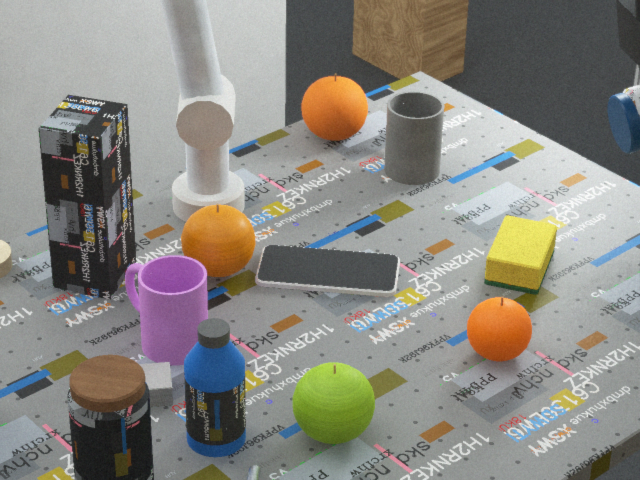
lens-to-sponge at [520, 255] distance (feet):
6
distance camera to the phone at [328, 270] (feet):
6
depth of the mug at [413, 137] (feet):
6
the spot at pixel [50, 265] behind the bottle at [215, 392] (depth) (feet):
1
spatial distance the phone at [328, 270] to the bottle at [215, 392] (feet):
1
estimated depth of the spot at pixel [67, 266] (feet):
6
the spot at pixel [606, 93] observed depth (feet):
12
